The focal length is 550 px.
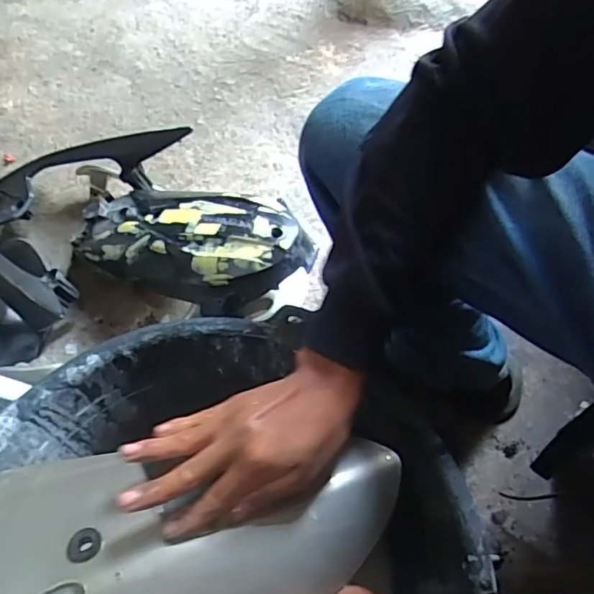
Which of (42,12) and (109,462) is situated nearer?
(109,462)

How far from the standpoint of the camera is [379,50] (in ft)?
3.896

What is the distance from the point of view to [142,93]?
3.600ft

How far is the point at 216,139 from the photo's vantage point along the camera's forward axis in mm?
1044

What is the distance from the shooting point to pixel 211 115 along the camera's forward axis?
3.508ft

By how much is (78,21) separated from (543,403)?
1181 mm

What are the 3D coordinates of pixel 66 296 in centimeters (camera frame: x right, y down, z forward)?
(-33.5, -0.1, 80.1)

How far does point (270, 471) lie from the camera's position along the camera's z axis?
375mm

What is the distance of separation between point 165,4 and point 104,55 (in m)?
0.205

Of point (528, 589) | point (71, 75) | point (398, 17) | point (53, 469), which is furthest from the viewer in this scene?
point (398, 17)

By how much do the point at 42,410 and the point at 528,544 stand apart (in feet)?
1.910

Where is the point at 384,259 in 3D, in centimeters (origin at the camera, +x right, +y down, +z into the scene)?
(6.4, -2.7, 40.3)

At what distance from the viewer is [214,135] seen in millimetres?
1048

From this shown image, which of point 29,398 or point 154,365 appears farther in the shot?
point 154,365

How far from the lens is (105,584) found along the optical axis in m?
0.365

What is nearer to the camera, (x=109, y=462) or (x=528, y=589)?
(x=109, y=462)

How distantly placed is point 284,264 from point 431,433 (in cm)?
27.0

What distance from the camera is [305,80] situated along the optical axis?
3.731ft

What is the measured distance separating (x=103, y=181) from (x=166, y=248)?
0.303 metres

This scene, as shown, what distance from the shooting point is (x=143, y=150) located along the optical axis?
83.1 cm

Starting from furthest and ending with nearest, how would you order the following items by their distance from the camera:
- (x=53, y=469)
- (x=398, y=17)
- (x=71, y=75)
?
1. (x=398, y=17)
2. (x=71, y=75)
3. (x=53, y=469)

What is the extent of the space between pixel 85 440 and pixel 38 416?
0.218 feet

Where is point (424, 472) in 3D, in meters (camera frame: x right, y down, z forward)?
(0.118, 0.162, 0.510)
